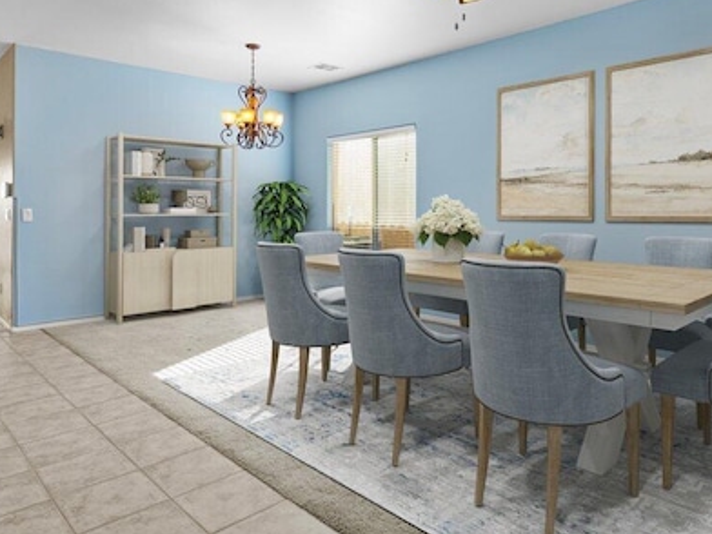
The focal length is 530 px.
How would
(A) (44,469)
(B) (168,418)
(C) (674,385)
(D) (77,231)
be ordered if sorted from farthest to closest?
(D) (77,231), (B) (168,418), (A) (44,469), (C) (674,385)

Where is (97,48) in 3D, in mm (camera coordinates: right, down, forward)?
(-2512, -2164, 5338)

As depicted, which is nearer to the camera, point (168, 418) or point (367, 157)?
point (168, 418)

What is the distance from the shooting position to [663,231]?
3.77m

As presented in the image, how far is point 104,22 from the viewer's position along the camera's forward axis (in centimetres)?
459

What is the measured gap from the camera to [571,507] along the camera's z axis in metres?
2.03

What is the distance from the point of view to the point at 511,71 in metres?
4.65

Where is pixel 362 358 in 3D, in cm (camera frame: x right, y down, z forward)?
(4, 43, 255)

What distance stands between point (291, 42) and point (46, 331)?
12.0 ft

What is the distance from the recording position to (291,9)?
4.15 metres

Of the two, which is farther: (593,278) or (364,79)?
(364,79)

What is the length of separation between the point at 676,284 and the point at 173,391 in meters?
3.01

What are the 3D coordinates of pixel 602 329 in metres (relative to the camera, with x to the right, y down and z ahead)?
(1.18, 0.30, 2.43)

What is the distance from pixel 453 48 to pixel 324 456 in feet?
13.5

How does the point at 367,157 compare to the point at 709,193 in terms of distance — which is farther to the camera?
the point at 367,157

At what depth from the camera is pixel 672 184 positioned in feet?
12.0

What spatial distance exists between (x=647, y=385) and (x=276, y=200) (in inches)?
209

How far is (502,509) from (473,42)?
167 inches

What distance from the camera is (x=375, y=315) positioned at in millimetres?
2433

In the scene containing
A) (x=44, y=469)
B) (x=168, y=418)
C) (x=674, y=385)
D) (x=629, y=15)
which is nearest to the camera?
(x=674, y=385)

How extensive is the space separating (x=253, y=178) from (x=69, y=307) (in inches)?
101

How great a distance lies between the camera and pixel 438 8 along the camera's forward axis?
159 inches

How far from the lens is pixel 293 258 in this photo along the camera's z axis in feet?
9.49
